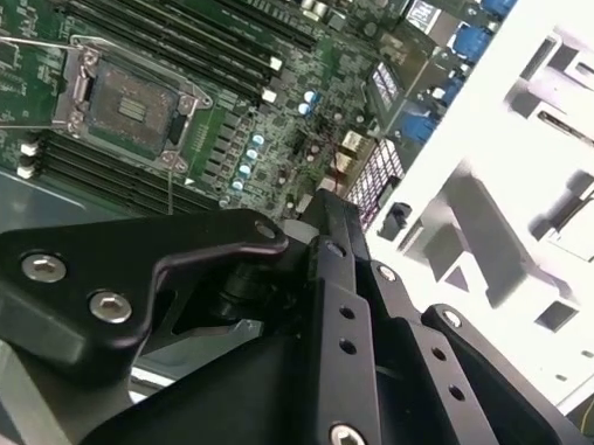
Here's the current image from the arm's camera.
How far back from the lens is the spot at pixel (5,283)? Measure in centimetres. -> It's 6.5 centimetres away.
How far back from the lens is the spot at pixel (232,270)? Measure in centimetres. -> It's 10.4 centimetres away.
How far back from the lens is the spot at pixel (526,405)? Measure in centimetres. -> It's 9.1 centimetres away.
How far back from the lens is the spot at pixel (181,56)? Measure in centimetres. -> It's 32.1 centimetres away.
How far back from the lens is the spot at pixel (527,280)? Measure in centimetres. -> It's 25.0 centimetres away.
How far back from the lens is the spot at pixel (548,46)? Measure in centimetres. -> It's 28.7 centimetres away.
